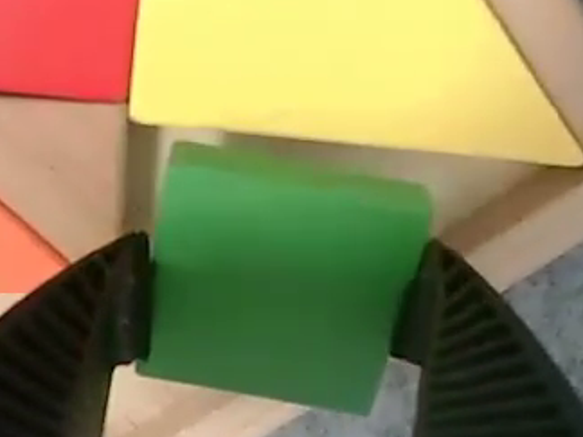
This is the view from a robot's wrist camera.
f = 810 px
(1) I'd like the distance from the camera to the spot at (x=173, y=108). [m]
Solution: About 0.116 m.
(2) Along the viewing direction, how far away is the spot at (x=394, y=126), in m?
Solution: Looks like 0.123 m.
(3) Kindly provide the distance between the spot at (x=306, y=283) and the spot at (x=152, y=99). [m]
Solution: My estimate is 0.034 m.
(4) How far does the camera sit from the spot at (x=306, y=283), in m?
Solution: About 0.118 m from the camera.
(5) depth check: the spot at (x=484, y=400) vs the spot at (x=270, y=90), which is farther
Solution: The spot at (x=270, y=90) is deeper.
